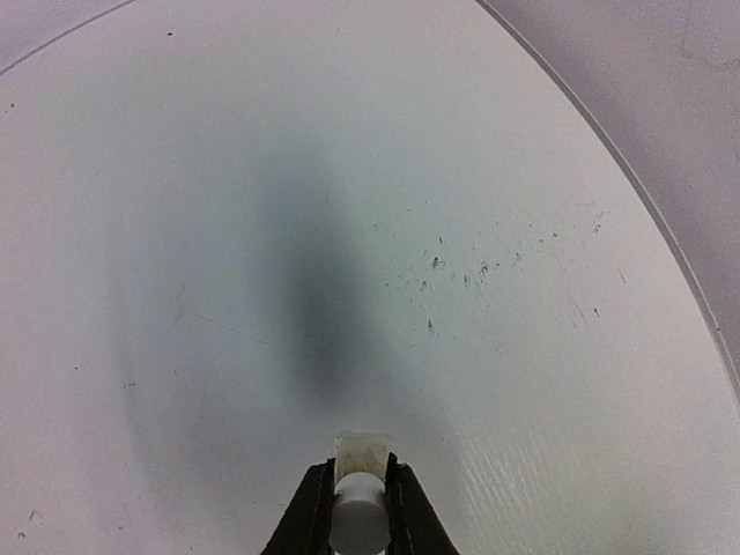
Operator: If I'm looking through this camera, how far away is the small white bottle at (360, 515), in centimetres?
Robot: 7.2 centimetres.
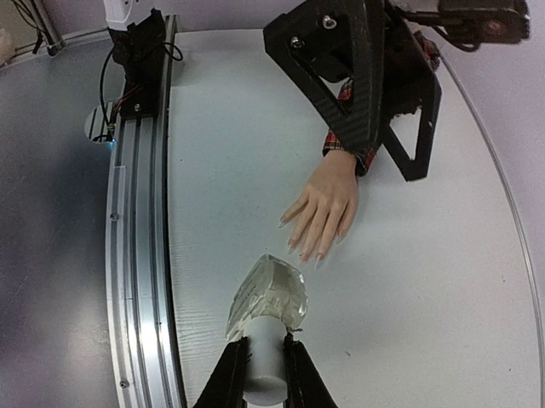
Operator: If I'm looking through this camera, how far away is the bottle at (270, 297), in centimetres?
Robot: 10.6 centimetres.
